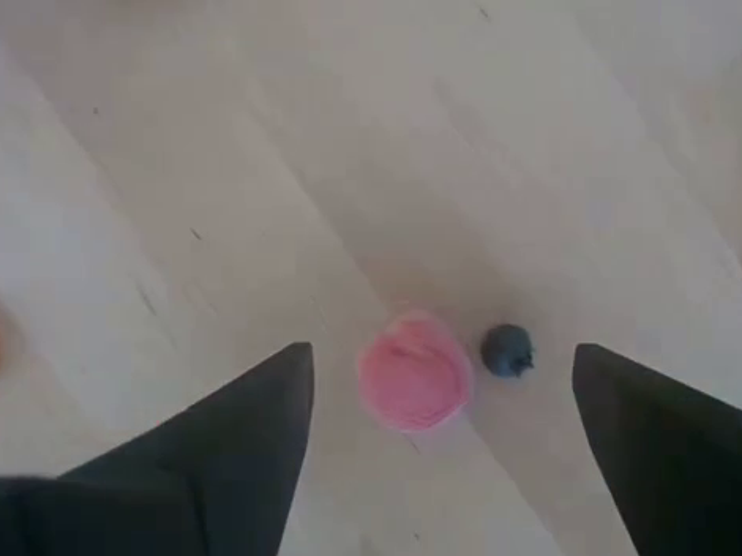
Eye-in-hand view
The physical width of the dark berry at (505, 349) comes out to 1.4 cm.
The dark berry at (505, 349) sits 14.2 cm from the camera.
